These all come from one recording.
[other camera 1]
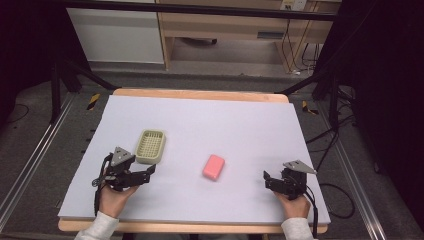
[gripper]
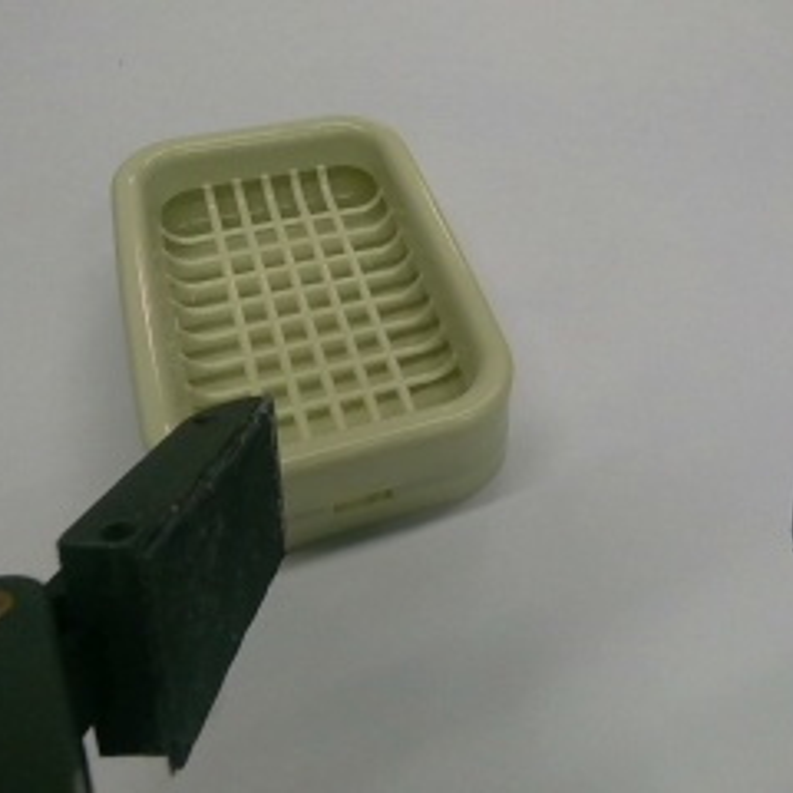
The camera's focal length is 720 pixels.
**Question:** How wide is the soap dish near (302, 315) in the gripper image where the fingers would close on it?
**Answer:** ~3.3 in

